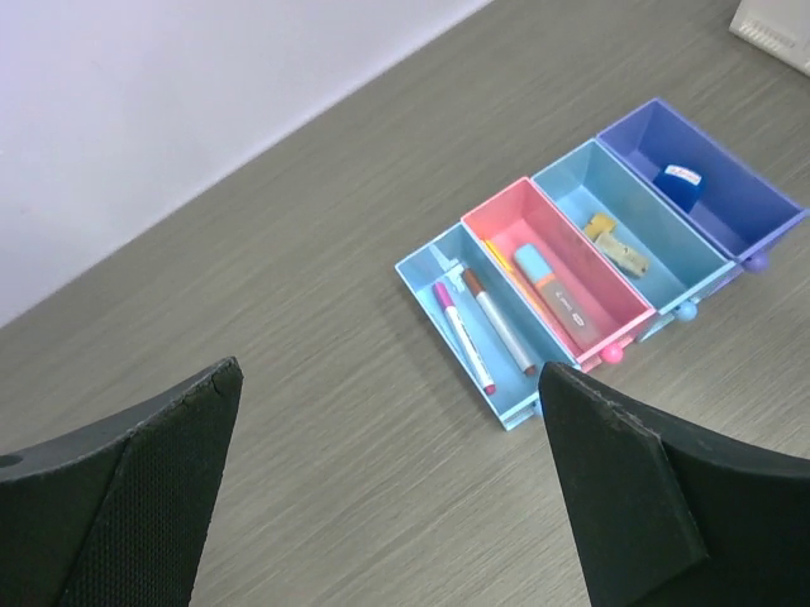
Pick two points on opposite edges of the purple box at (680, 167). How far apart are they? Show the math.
Real size ≈ 17.5 cm
Edge pixels: (619, 120), (776, 241)
Size in the image = √((776 − 619)² + (241 − 120)²) = 198 px
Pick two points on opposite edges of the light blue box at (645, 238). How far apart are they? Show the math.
Real size ≈ 18.1 cm
Edge pixels: (584, 144), (694, 314)
Size in the image = √((694 − 584)² + (314 − 144)²) = 202 px
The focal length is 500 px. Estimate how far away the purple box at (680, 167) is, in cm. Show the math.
Depth = focal length × real size / size in the image = 500 × 17.5 / 198 = 44.2 cm
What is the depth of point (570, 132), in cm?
54.7
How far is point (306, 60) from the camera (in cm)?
58.0
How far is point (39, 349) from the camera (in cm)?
57.5
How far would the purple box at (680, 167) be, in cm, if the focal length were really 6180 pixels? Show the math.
Depth = focal length × real size / size in the image = 6180 × 17.5 / 198 = 546.2 cm
